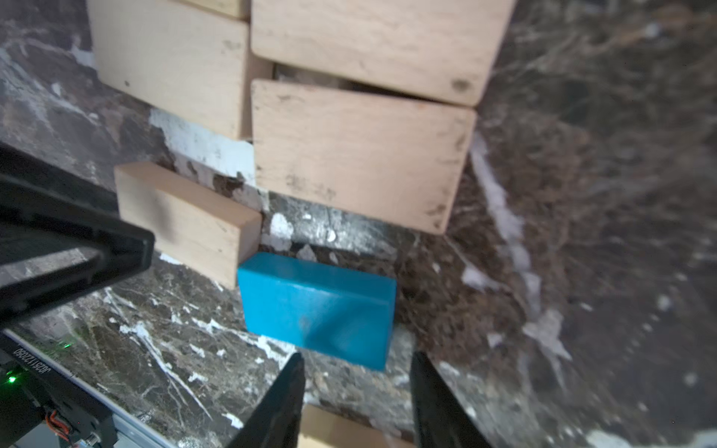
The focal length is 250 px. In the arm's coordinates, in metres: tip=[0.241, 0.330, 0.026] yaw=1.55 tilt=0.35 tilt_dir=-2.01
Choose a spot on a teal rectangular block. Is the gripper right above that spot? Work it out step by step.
Teal rectangular block: pixel (316, 310)
Going straight down, the gripper lands at: (357, 368)
Error right in the picture ≈ -0.015 m
Error up in the picture ≈ 0.022 m
Picture right, in the arm's axes = (cos(yaw), sin(yaw)) = (cos(1.55), sin(1.55)) = (0.021, 1.000)
Picture up, in the arm's axes = (-sin(yaw), cos(yaw)) = (-1.000, 0.021)
Move = error right * picture right + error up * picture up = -0.015 * (0.021, 1.000) + 0.022 * (-1.000, 0.021) = (-0.022, -0.015) m
New position = tip + move = (0.241, 0.330) + (-0.022, -0.015) = (0.219, 0.315) m
Distance to move = sqrt((-0.022)^2 + (-0.015)^2) = 0.027 m
Lined up (within 0.02 m)? 0.027 >= 0.02, so no
